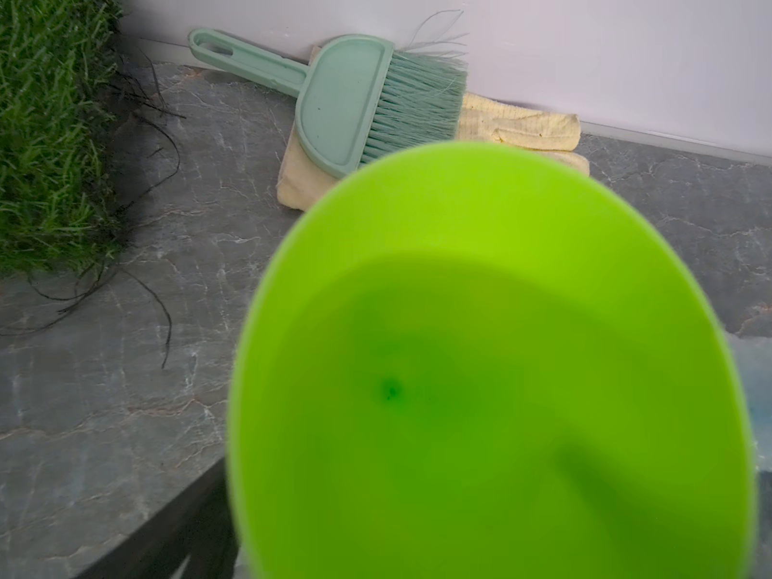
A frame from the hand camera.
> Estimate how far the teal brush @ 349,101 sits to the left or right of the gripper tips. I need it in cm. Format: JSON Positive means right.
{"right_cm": -3.9}
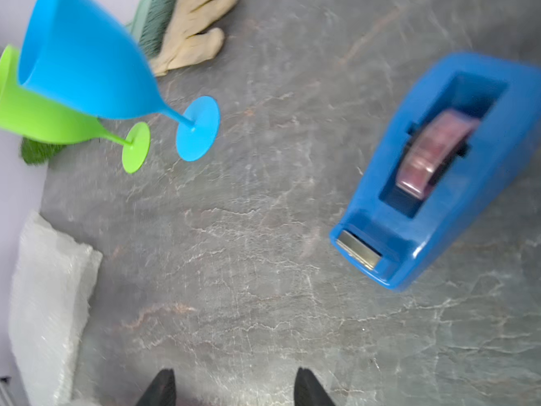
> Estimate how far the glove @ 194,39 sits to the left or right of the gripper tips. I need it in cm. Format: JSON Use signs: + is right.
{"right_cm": -5.2}
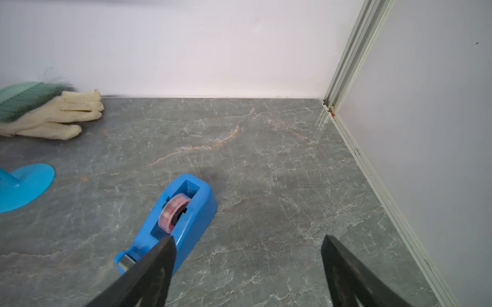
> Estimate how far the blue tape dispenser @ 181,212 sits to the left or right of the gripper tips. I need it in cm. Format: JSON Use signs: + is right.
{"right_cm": -7.7}
